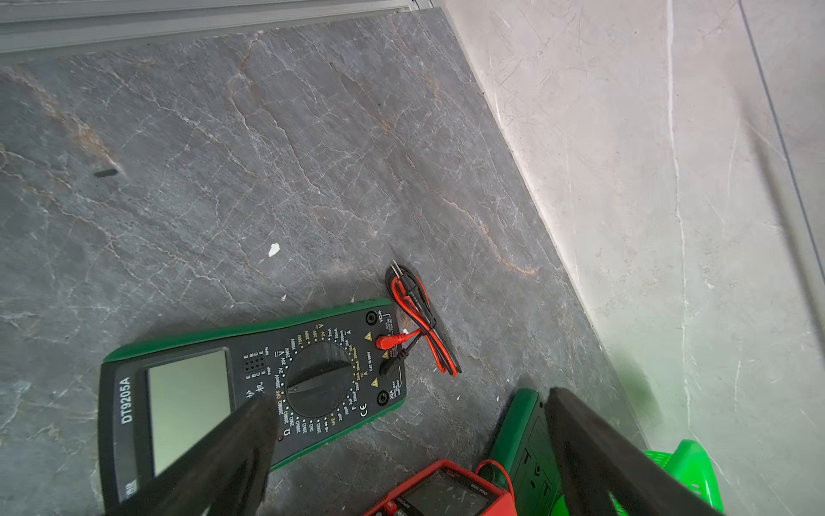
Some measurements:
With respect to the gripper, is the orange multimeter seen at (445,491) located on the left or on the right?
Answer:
Right
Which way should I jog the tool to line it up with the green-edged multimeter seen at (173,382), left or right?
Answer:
Left
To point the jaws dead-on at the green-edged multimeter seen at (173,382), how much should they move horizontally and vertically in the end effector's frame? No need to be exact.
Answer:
Left: 13 centimeters and down: 4 centimeters
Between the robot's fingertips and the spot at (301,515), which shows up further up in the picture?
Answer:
The robot's fingertips
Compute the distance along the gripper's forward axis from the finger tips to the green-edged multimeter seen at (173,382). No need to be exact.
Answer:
About 5 centimeters
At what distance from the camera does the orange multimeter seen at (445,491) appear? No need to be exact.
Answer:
About 22 centimeters
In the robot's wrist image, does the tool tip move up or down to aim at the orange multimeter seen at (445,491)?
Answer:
Down
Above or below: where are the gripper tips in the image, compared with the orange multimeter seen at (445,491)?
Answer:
Above
